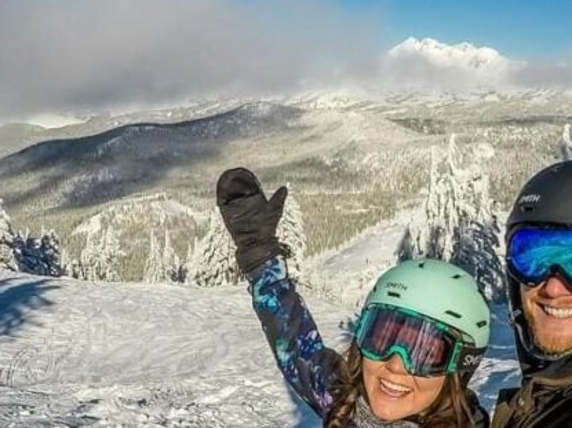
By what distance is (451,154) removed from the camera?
37638 millimetres

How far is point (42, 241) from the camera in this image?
229 feet

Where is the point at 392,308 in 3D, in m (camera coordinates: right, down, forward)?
(0.53, 0.47, 3.52)

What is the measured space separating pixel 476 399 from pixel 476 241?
34.2 meters

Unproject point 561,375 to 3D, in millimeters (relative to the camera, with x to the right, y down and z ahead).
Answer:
(1093, 639, 2717)

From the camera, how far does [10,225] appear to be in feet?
217

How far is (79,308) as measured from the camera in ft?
100

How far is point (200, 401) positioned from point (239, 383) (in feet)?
5.89

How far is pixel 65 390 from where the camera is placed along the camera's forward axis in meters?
17.6

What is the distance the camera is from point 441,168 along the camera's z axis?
123 ft

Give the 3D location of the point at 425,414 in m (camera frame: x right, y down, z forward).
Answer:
(0.65, 0.95, 3.30)

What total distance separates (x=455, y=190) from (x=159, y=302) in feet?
51.1

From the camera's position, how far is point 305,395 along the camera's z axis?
4.59 m

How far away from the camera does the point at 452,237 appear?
35833 millimetres

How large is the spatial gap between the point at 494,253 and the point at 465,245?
1.68 meters

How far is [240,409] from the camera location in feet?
51.5
